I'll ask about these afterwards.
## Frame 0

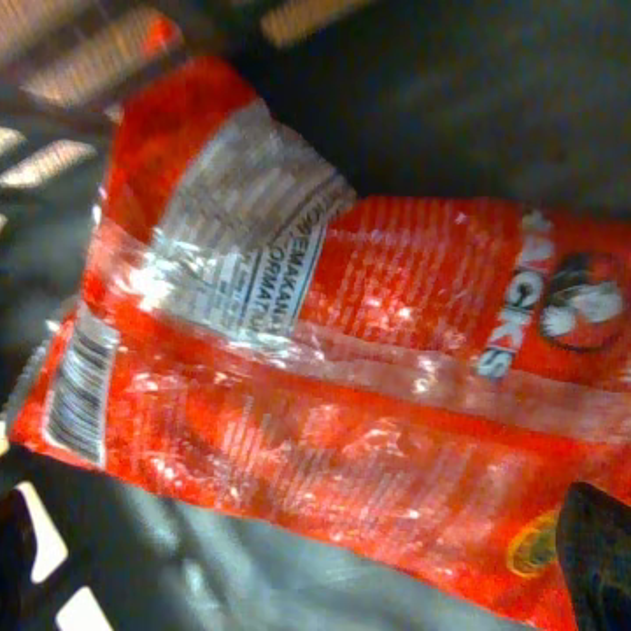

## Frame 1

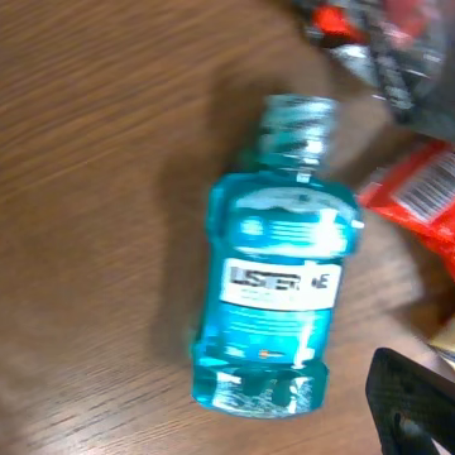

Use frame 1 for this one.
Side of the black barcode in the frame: right.
